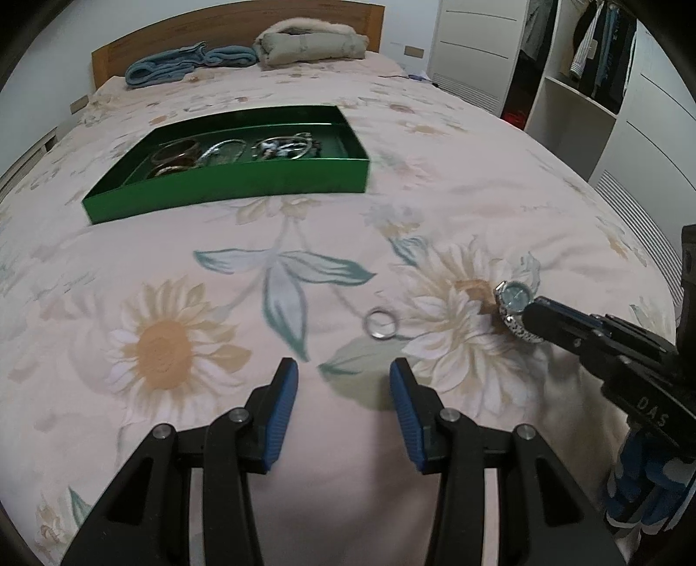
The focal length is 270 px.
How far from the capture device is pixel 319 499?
9.3cm

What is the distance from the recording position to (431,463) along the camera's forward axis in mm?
63

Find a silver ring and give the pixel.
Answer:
(382, 323)

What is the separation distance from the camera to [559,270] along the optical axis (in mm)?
197

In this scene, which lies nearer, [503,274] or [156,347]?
[156,347]

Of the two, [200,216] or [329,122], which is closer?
[200,216]

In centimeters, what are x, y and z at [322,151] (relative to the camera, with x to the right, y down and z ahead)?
(-2.6, -16.7, 28.3)

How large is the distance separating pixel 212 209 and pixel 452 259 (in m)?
0.197

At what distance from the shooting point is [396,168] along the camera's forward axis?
26.4 centimetres

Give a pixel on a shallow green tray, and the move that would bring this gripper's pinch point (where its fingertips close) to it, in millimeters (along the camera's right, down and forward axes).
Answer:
(226, 192), offset (-102, -123, 75)

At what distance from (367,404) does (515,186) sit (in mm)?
333

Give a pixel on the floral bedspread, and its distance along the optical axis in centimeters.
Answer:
(305, 244), 18.1 centimeters

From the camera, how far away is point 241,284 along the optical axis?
15.8cm

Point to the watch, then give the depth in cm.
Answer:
[514, 297], 13.9 cm

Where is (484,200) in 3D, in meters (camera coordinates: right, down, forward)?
(0.148, -0.098, 0.244)

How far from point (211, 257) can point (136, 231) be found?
9.6cm

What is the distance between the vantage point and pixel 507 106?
1.077 m

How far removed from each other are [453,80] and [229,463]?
215.8 cm

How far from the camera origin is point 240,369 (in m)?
0.127

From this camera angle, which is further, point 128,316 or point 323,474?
point 128,316

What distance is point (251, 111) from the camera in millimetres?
316
